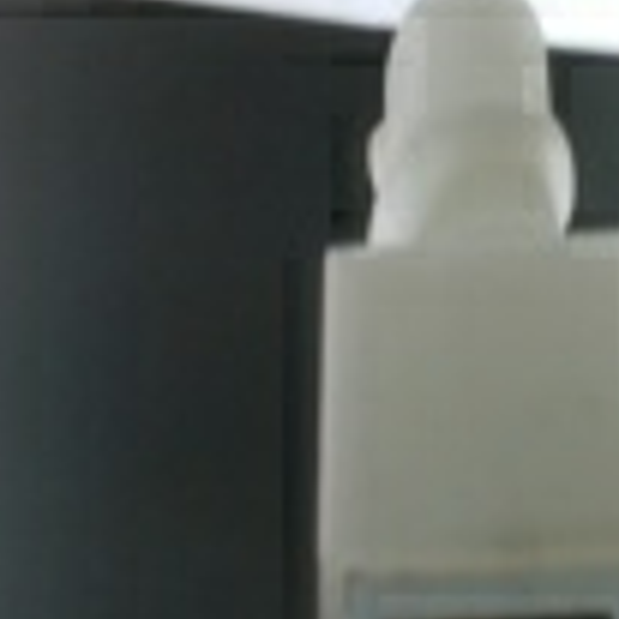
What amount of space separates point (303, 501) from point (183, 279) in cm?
7.9

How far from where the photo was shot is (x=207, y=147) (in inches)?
9.65

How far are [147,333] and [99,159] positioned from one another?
1.77 inches

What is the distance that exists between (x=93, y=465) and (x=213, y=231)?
0.297 feet

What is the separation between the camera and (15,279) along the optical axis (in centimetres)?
28.1

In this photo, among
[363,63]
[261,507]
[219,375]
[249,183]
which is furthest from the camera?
[261,507]

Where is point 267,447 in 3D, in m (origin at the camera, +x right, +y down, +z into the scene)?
(-0.013, 0.025, 0.315)

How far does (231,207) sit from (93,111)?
0.037m

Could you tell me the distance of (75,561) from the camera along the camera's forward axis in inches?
14.37

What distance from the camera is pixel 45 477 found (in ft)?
1.102

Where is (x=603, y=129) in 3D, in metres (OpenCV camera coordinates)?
(0.073, -0.025, 0.227)

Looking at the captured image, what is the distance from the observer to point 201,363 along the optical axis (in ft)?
0.963

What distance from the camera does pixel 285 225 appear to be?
0.257 metres

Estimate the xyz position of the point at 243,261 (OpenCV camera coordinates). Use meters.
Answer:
(-0.018, -0.008, 0.267)

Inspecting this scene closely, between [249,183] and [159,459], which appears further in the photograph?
[159,459]

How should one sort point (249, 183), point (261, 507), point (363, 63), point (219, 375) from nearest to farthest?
point (363, 63)
point (249, 183)
point (219, 375)
point (261, 507)

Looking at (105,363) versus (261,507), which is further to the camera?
(261,507)

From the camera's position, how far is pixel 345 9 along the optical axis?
0.176 meters

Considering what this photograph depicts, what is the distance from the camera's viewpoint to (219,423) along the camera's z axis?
31.0 centimetres

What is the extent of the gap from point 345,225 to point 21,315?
0.099 metres

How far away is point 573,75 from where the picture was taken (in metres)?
0.219

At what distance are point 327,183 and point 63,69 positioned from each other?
0.065 metres

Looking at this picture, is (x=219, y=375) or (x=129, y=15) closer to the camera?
(x=129, y=15)
